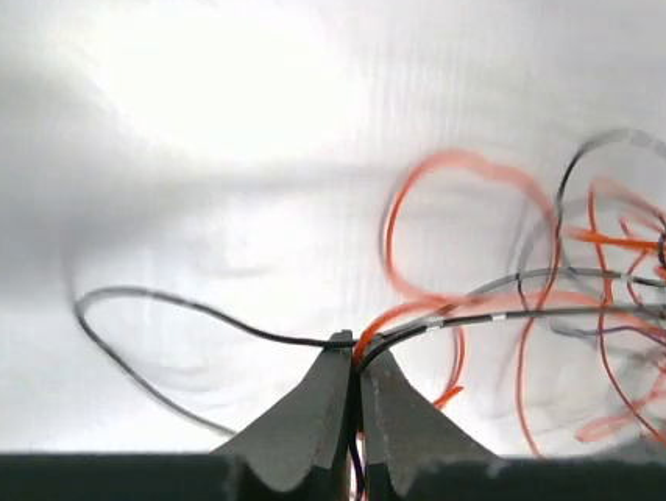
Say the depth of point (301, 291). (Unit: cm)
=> Around 21.9 cm.
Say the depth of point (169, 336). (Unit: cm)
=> Around 19.9 cm.
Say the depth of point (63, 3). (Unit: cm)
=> Around 15.8 cm.
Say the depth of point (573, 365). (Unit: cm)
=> Around 31.7 cm.
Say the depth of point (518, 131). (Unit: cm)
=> Around 24.8 cm.
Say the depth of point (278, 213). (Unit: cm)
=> Around 20.5 cm.
